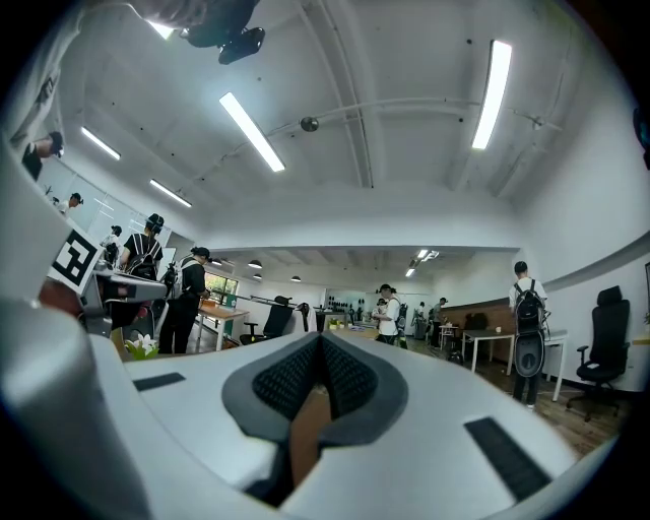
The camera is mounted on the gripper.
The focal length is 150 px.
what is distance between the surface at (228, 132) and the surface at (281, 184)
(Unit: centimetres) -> roughly 158.1 centimetres
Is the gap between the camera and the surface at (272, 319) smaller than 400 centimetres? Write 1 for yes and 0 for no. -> 1
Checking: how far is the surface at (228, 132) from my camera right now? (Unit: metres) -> roughly 2.054 metres
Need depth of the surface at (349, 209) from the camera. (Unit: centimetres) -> roughly 277.0 centimetres
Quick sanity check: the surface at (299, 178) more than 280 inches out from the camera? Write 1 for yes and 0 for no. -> 0
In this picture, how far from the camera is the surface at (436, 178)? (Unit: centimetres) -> roughly 225.9 centimetres
